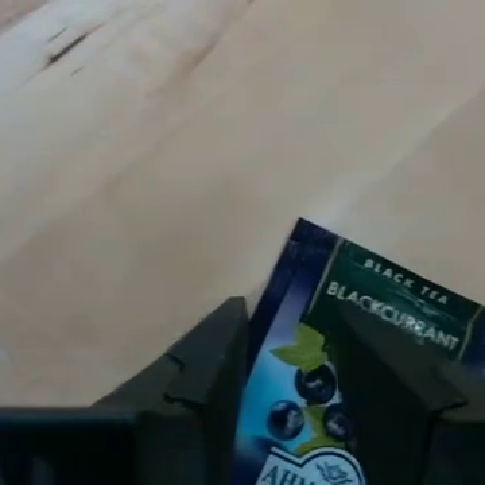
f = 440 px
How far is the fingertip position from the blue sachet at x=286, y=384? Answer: Around 15 millimetres to the blue sachet at x=286, y=384.
